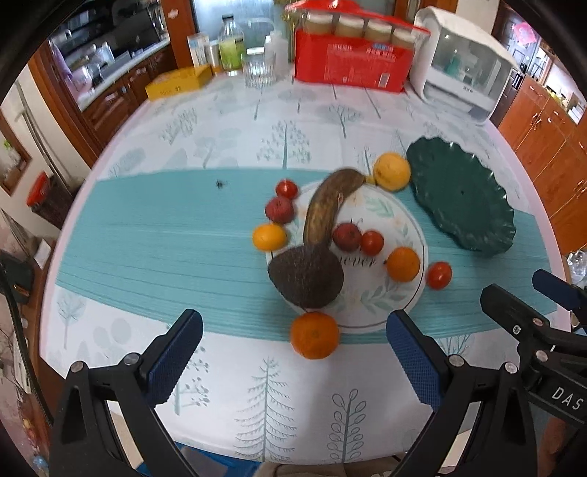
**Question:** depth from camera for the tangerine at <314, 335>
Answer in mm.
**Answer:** 187 millimetres

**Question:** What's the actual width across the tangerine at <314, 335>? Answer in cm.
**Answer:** 4.6 centimetres

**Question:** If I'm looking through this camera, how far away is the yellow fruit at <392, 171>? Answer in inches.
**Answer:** 10.2 inches

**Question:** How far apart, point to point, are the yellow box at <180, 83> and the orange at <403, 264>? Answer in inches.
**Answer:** 25.9 inches

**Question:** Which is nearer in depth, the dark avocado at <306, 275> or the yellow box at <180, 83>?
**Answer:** The dark avocado

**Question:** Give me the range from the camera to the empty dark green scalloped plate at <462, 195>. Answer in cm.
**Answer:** 29.1 centimetres

